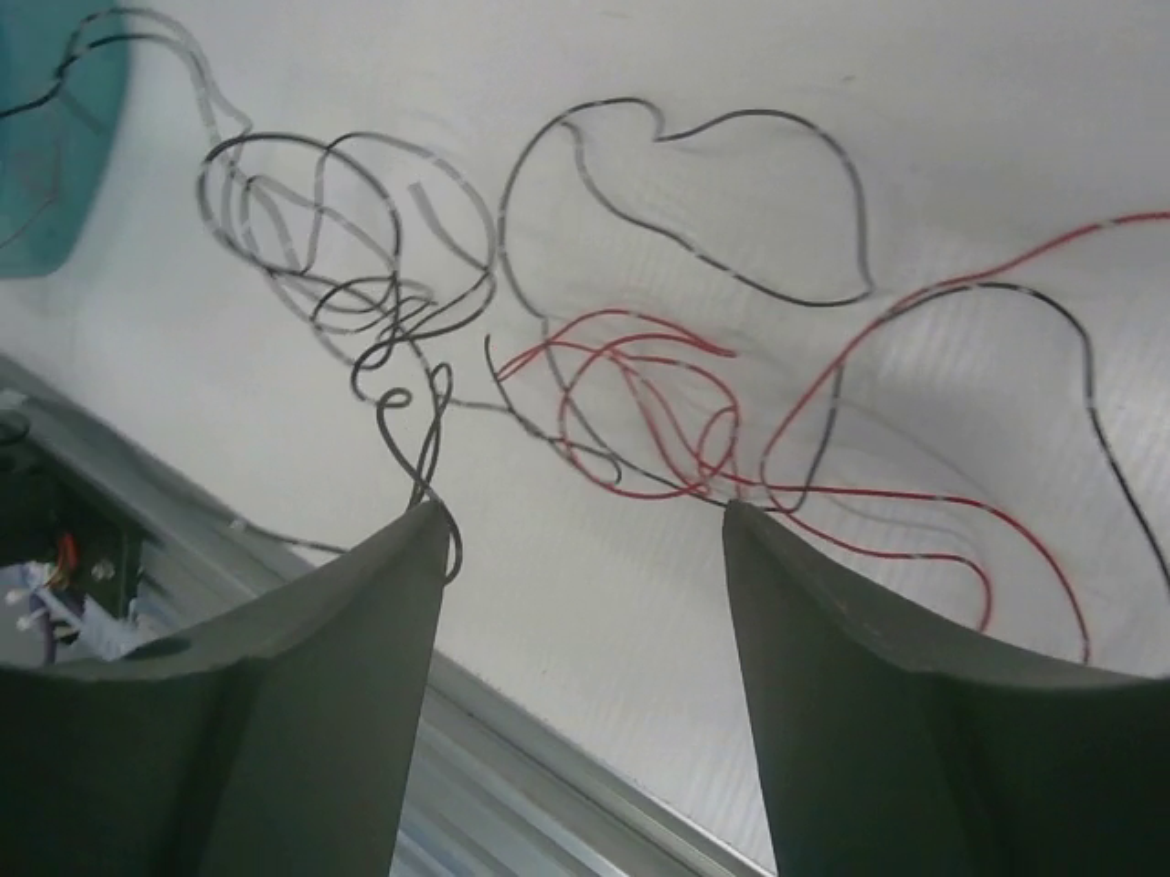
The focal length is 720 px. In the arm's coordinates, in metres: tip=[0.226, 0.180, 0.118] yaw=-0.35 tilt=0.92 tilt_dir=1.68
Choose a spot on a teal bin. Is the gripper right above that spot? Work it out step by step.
Teal bin: pixel (55, 145)
Where the gripper would land: (759, 463)
Error right in the picture ≈ -0.386 m
Error up in the picture ≈ 0.158 m
Picture right, in the arm's axes = (cos(yaw), sin(yaw)) = (cos(-0.35), sin(-0.35)) = (0.939, -0.343)
Picture up, in the arm's axes = (-sin(yaw), cos(yaw)) = (0.343, 0.939)
Move = error right · picture right + error up · picture up = -0.386 · (0.939, -0.343) + 0.158 · (0.343, 0.939) = (-0.308, 0.281) m
Goal = tip + move = (0.226, 0.180) + (-0.308, 0.281) = (-0.082, 0.461) m
Distance to move = √((-0.308)² + 0.281²) = 0.417 m
Lined up (within 0.02 m)? 0.417 ≥ 0.02, so no
